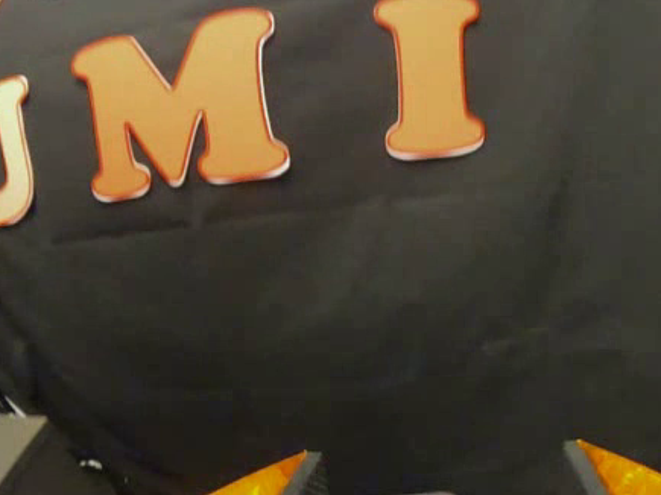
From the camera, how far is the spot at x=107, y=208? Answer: 87.2 centimetres
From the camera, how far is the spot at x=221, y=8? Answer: 74.7 centimetres
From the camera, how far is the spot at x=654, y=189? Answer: 80.8 centimetres
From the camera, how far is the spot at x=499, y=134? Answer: 81.1 centimetres
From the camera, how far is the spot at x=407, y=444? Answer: 101.0 centimetres
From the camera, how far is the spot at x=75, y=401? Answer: 107.3 centimetres
